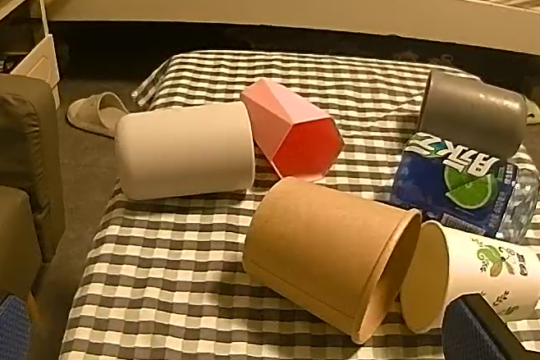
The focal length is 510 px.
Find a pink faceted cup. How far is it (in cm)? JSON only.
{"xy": [295, 129], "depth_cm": 39.1}
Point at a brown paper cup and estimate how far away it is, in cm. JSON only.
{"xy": [327, 252], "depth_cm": 27.3}
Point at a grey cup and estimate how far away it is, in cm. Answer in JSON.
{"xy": [473, 107], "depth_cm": 42.6}
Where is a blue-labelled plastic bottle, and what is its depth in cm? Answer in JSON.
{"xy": [467, 187], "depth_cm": 33.4}
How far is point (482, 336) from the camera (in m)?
0.088
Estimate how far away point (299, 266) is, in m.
0.281
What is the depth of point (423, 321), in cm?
28.4
